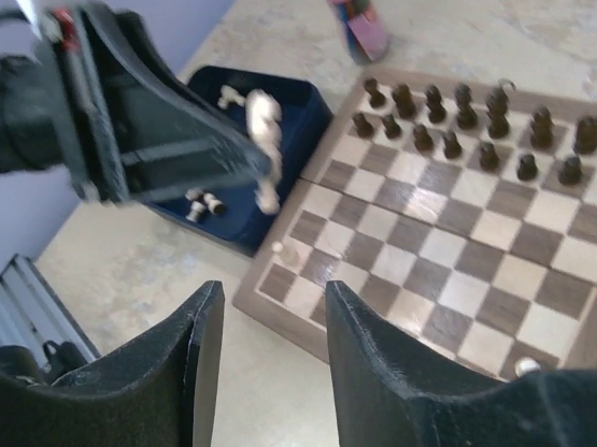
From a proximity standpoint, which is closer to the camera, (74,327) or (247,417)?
(247,417)

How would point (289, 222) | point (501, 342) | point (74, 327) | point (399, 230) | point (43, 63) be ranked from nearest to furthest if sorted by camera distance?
point (43, 63) → point (501, 342) → point (399, 230) → point (289, 222) → point (74, 327)

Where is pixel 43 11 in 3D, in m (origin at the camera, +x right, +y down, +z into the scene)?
(-0.122, -0.102, 0.221)

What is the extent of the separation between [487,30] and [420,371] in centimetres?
49.4

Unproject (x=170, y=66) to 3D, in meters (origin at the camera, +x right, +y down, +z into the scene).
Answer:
(-0.191, -0.233, 0.693)

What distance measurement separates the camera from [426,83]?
0.458 metres

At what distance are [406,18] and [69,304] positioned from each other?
1.746 feet

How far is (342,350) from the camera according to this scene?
112 mm

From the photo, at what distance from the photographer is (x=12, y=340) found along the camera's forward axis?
23.26 inches

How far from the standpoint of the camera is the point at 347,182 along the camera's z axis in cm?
44.9

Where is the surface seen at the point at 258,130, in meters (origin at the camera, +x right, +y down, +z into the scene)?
(-0.023, -0.052, 0.264)

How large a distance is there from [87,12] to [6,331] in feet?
1.778

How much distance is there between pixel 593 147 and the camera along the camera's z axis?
365 millimetres

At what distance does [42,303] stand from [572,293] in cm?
59.4

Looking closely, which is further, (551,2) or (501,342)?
(551,2)

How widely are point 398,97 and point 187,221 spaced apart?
0.787ft

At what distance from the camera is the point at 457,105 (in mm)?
403

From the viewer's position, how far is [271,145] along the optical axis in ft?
0.876

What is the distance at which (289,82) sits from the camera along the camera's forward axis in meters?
0.497

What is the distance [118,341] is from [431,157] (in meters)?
0.390

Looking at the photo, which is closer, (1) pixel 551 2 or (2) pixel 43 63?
(2) pixel 43 63

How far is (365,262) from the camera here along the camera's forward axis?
16.13 inches

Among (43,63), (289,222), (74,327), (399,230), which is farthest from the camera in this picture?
(74,327)
